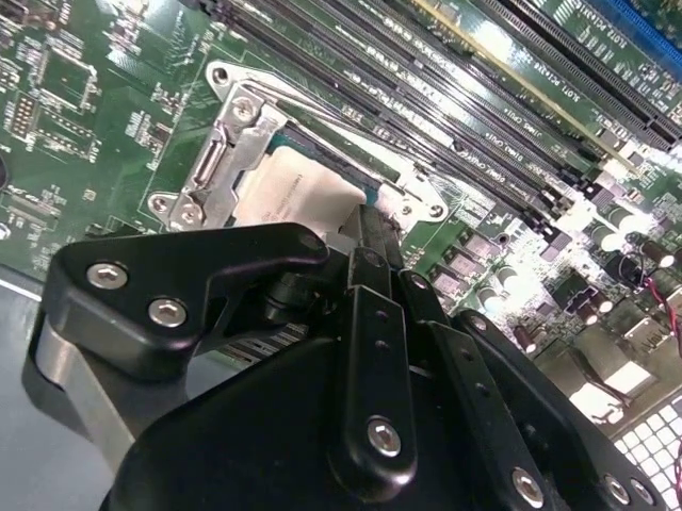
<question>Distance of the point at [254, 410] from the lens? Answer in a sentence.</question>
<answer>From where the picture was taken, the point at [254, 410] is about 65 mm away.</answer>
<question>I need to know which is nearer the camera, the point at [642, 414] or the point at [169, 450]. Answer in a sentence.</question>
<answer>Depth-wise, of the point at [642, 414] and the point at [169, 450], the nearer is the point at [169, 450].</answer>
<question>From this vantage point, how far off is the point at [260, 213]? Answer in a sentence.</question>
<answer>From where the picture was taken, the point at [260, 213] is about 161 mm away.</answer>
